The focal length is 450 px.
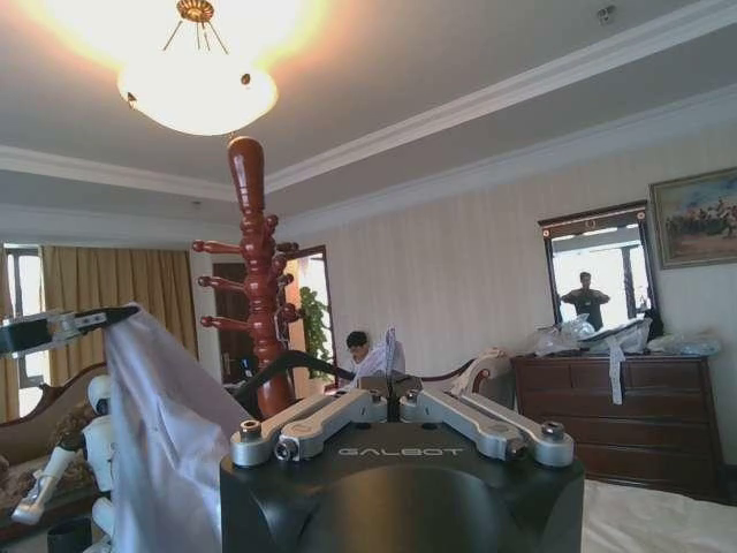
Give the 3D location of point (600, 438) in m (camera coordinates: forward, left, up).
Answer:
(2.950, -1.563, -1.049)

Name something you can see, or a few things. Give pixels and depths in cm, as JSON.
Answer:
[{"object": "red wooden coat stand", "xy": [255, 289], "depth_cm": 106.0}]

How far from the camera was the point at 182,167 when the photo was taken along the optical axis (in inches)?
145.33

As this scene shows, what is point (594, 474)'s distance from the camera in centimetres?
296.3

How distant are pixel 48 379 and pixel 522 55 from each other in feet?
16.410

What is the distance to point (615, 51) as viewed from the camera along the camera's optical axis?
2.410m

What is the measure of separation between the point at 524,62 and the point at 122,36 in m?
2.073

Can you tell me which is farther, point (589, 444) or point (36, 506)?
point (589, 444)

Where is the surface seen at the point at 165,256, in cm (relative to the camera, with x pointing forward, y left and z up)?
(546.8, 241.3, 28.2)

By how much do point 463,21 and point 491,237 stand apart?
2.103m

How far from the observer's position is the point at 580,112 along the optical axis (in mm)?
3023

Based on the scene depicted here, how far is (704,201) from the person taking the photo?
2.977 m

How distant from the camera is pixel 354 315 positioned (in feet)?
16.082

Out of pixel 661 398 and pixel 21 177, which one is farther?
pixel 21 177

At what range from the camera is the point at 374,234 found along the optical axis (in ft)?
15.456

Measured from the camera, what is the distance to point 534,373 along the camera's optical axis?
3.213m

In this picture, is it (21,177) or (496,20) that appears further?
(21,177)

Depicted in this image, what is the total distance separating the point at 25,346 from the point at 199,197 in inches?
156.46
